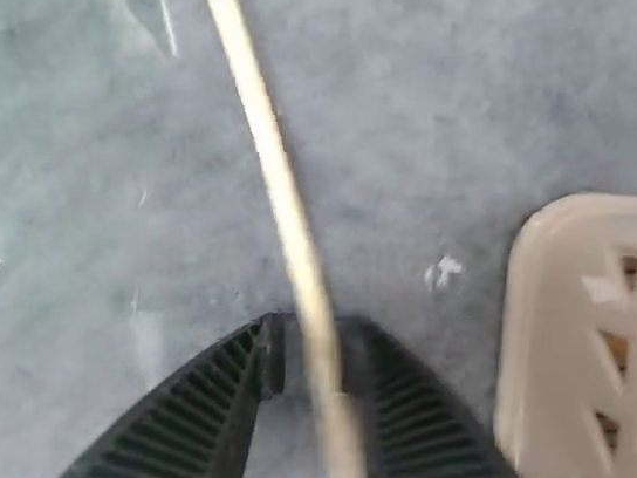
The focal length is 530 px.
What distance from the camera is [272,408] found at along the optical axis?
142 millimetres

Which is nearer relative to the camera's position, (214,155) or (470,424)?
(470,424)

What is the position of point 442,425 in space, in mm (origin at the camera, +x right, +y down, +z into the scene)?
(22, 33, 94)

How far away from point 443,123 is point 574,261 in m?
0.05

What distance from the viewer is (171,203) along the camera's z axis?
0.13 m

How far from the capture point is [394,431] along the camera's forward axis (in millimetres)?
93

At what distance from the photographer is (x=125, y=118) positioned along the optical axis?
0.13 metres

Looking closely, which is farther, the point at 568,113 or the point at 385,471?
the point at 568,113

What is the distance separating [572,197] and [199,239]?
99 mm

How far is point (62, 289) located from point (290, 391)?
6.4cm

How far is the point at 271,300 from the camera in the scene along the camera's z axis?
5.48 inches

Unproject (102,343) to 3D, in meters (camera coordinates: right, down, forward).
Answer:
(-0.055, 0.027, 0.134)

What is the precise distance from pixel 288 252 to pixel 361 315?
0.03 meters

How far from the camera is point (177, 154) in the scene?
0.13 m

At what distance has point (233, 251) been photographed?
13.7cm

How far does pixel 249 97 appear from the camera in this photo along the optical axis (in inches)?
5.17

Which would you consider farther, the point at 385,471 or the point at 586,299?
the point at 586,299

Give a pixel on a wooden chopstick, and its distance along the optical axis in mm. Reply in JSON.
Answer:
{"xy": [281, 199], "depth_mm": 135}
